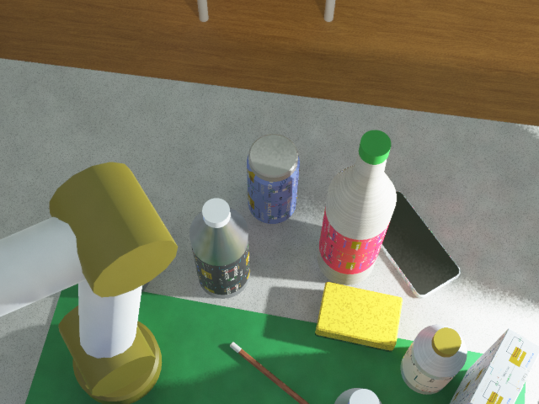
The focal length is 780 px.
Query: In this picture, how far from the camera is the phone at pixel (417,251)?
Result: 102.3 cm
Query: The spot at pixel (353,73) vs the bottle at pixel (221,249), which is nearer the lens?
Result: the bottle at pixel (221,249)
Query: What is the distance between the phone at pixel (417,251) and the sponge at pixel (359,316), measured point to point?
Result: 13.2 cm
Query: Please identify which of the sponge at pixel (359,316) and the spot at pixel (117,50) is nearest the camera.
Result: the sponge at pixel (359,316)
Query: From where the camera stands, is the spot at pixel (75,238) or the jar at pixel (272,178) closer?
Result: the spot at pixel (75,238)
